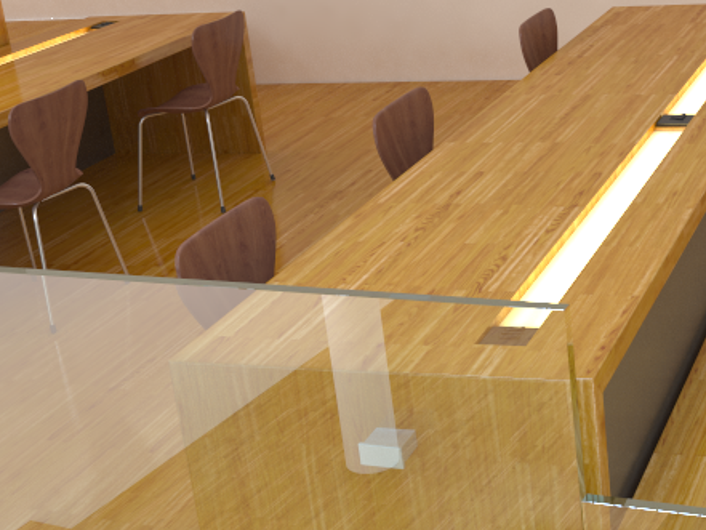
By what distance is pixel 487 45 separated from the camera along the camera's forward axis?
6.98 m

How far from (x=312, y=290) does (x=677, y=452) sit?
798mm

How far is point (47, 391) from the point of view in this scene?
103 inches

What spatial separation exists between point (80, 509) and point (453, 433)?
82cm

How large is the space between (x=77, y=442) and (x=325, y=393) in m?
0.55

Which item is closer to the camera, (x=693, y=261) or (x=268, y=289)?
(x=268, y=289)

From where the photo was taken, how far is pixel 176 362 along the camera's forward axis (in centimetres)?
245

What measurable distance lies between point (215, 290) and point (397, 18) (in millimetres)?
4962

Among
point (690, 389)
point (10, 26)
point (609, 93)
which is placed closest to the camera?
point (690, 389)

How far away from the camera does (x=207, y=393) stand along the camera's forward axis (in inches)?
96.0

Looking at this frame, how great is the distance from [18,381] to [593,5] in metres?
4.64

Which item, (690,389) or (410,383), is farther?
(690,389)

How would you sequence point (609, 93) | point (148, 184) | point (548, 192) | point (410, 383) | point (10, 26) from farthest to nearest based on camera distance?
point (10, 26)
point (148, 184)
point (609, 93)
point (548, 192)
point (410, 383)

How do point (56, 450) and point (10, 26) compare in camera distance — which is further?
point (10, 26)

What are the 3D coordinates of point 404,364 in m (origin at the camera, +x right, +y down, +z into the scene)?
(0.08, 0.15, 2.22)

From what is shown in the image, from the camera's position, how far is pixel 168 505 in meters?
2.57

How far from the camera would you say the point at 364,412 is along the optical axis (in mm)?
2297

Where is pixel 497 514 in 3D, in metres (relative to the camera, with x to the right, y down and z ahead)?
(0.23, 0.40, 2.24)

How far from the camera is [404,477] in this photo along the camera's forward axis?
7.56 ft

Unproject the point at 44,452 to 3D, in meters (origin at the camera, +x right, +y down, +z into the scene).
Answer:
(-0.56, 0.34, 2.67)

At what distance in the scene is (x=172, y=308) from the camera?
7.90 ft

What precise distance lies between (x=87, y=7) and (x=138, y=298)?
569cm

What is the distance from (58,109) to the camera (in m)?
4.44
